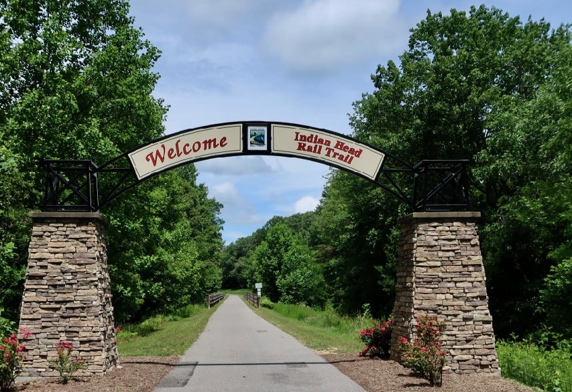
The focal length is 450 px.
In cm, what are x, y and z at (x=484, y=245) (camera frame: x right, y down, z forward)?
(867, 219, 2011)

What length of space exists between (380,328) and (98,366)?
22.6 feet

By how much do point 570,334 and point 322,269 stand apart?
34.5 metres

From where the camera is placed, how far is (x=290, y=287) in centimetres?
4118

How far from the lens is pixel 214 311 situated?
36770 mm

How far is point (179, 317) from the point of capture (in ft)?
101

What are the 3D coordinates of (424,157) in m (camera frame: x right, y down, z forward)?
(6.93, -1.90, 23.02)

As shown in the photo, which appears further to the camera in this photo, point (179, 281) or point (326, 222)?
point (326, 222)

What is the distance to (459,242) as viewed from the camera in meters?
10.0

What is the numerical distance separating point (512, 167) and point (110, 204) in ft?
50.8

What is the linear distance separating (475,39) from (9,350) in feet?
74.4

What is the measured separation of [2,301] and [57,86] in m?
6.83

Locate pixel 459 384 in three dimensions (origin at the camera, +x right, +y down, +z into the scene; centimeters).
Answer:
(323, 351, 845)

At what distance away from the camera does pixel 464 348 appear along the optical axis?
9.48m

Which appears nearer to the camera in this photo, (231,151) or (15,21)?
(231,151)

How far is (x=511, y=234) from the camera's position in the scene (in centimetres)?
1809

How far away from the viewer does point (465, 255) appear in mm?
9982

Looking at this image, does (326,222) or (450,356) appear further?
(326,222)

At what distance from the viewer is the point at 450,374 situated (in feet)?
30.6

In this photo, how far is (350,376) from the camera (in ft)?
30.2

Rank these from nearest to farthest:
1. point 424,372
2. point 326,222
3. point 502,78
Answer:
point 424,372 < point 502,78 < point 326,222

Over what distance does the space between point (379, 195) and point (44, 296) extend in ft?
59.8

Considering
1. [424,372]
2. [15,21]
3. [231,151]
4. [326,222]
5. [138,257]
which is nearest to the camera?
[424,372]
